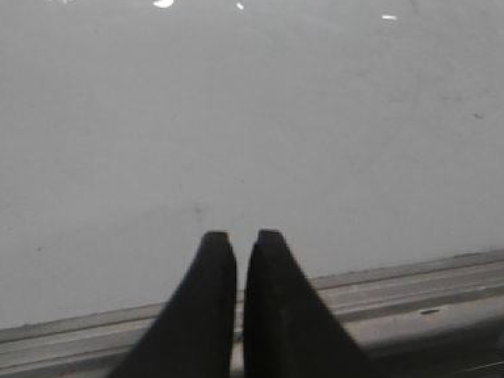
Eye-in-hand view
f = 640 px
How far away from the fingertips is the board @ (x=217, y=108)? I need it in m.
0.077 m
